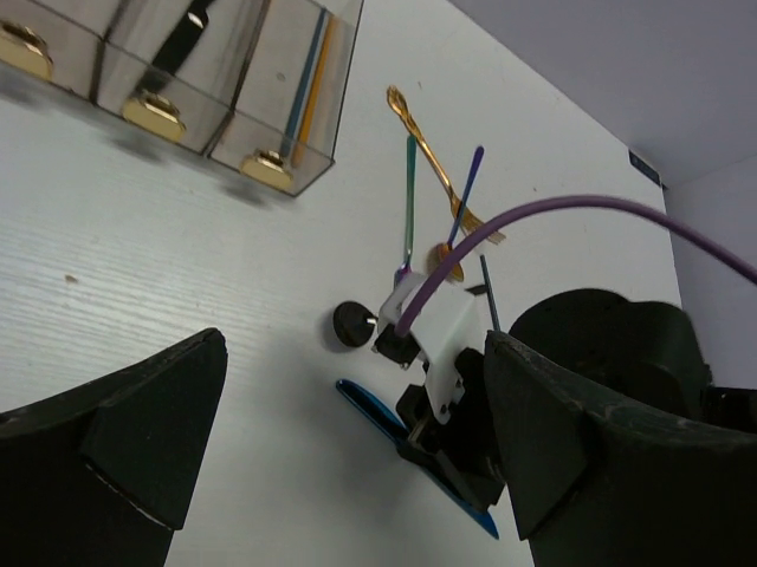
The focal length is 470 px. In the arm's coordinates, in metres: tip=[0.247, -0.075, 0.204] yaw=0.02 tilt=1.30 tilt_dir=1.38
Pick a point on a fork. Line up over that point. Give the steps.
Fork: at (395, 99)
Where the gripper would land: (181, 397)
Offset right in the image ≈ 0.173 m
Offset up in the image ≈ 0.323 m
Image right, in the arm's axes = (cos(yaw), sin(yaw)) = (cos(0.02), sin(0.02)) = (1.000, 0.020)
Image up, in the arm's axes = (-sin(yaw), cos(yaw)) = (-0.020, 1.000)
Move = offset right × image right + offset up × image up = 0.173 × (1.000, 0.020) + 0.323 × (-0.020, 1.000) = (0.167, 0.326) m
Target = tip + move = (0.247, -0.075) + (0.167, 0.326) = (0.414, 0.251) m
Distance to move = √(0.167² + 0.326²) = 0.366 m
Lined up to begin with (within 0.02 m)? 0.366 ≥ 0.02, so no
